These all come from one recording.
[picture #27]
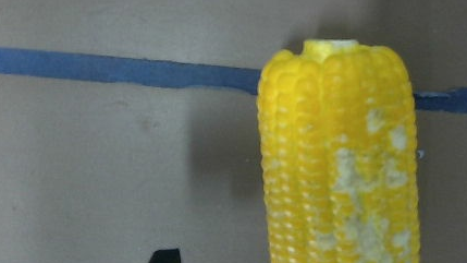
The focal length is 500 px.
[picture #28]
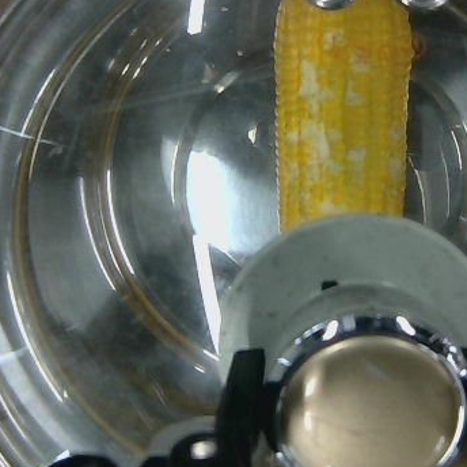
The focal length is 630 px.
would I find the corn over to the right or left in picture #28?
right
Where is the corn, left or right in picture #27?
right
